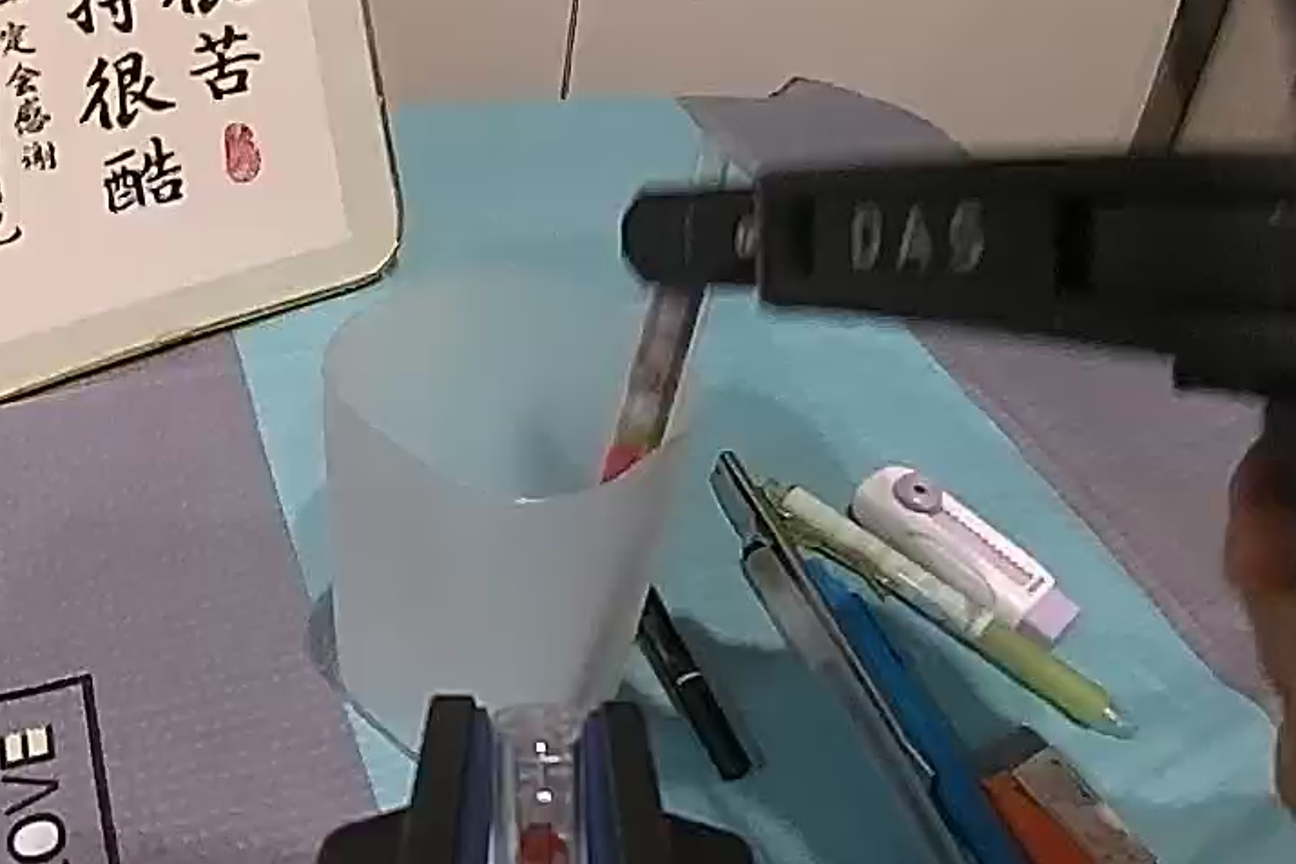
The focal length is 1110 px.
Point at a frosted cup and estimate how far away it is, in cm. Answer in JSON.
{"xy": [488, 575], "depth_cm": 20.8}
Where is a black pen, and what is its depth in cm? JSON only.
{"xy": [669, 658], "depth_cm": 28.6}
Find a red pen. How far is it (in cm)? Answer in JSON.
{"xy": [539, 844], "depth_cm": 11.2}
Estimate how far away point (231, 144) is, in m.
0.360
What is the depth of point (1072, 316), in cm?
9.5
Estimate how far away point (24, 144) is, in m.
0.319
